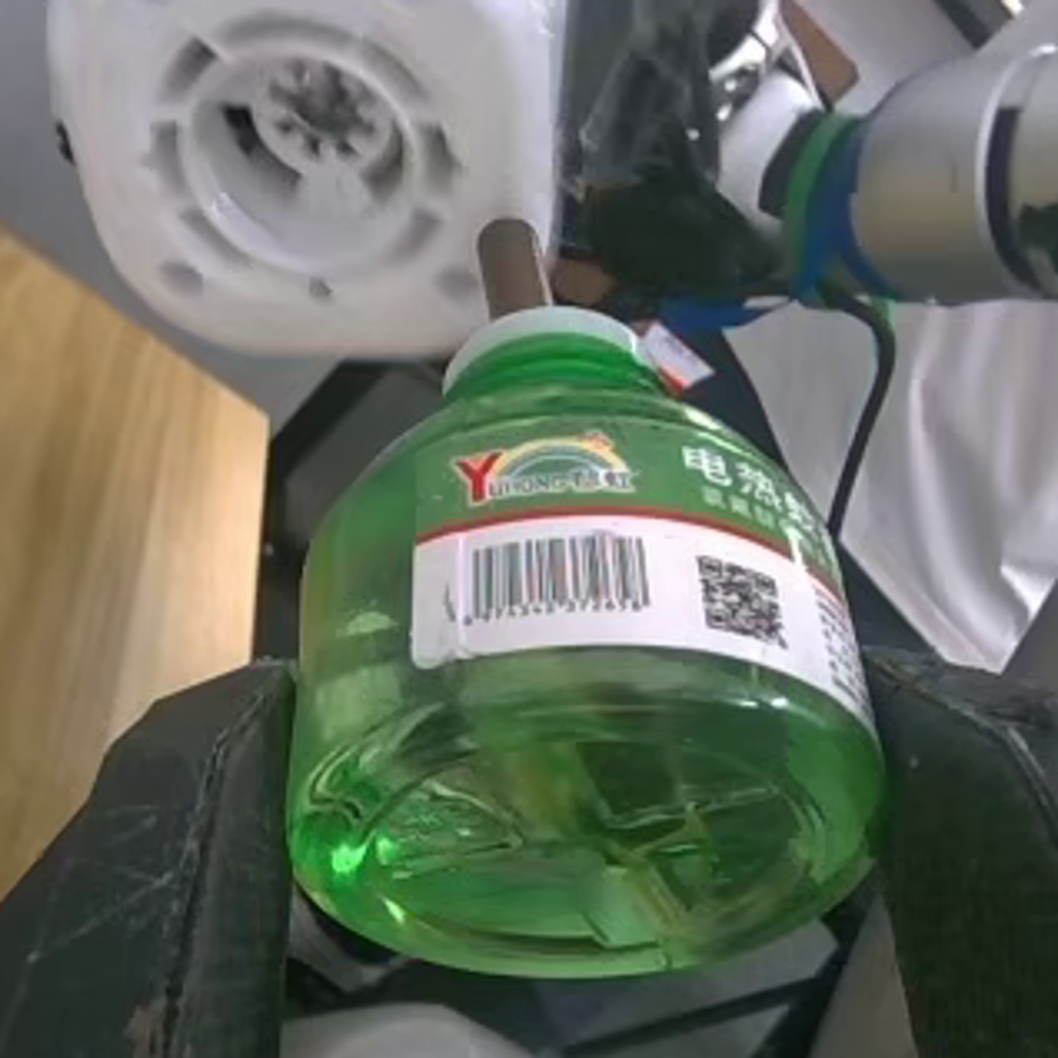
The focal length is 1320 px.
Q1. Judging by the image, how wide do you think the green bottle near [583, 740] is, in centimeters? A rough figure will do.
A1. The green bottle near [583, 740]: about 4cm.

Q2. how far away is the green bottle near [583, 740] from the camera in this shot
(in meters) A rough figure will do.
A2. It's about 0.08m away.

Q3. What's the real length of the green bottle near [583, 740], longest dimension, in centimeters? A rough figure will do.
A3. Roughly 6cm.

